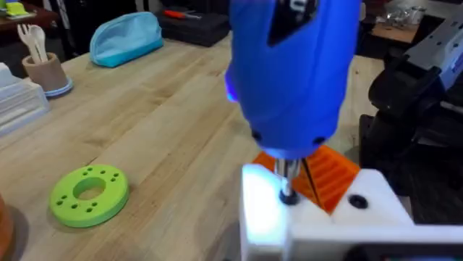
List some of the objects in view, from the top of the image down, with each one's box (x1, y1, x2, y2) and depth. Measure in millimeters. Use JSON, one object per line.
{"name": "orange pliers", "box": [163, 10, 202, 20], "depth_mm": 810}
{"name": "black case", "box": [156, 11, 230, 47], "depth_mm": 768}
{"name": "blue pouch", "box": [90, 12, 163, 67], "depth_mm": 655}
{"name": "wooden fork", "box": [17, 25, 41, 64], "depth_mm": 498}
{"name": "brown cup", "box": [22, 53, 68, 91], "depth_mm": 500}
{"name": "white coaster", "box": [44, 77, 73, 97], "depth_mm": 512}
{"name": "green ring", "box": [49, 165, 129, 228], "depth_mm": 301}

